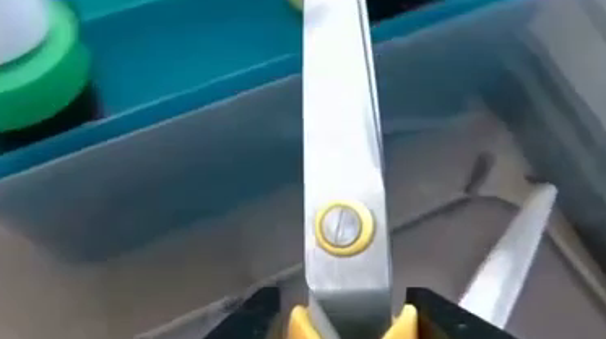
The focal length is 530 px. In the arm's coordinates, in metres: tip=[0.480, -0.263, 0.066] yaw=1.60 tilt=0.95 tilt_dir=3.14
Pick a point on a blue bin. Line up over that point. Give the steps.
Blue bin: at (208, 55)
Going straight down, the gripper lands at: (343, 309)
Gap right in the image ≈ -0.042 m
Gap up in the image ≈ 0.118 m
Image right, in the arm's axes = (cos(yaw), sin(yaw)) = (cos(1.60), sin(1.60)) = (-0.029, 1.000)
Image up, in the arm's axes = (-sin(yaw), cos(yaw)) = (-1.000, -0.029)
Move = gap right × image right + gap up × image up = -0.042 × (-0.029, 1.000) + 0.118 × (-1.000, -0.029) = (-0.117, -0.045) m
New position = tip + move = (0.480, -0.263) + (-0.117, -0.045) = (0.363, -0.308) m
Distance to move = √((-0.117)² + (-0.045)²) = 0.125 m
Already lined up (within 0.02 m)? 0.125 ≥ 0.02, so no
